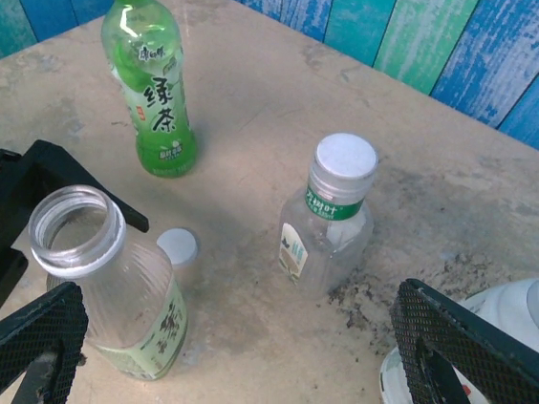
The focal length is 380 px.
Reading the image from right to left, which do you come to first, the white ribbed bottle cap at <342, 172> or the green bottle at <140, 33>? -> The white ribbed bottle cap.
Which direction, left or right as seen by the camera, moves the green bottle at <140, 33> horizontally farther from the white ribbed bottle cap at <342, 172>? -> Left.
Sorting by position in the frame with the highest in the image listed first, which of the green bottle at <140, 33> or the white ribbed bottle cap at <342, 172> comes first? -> The green bottle.
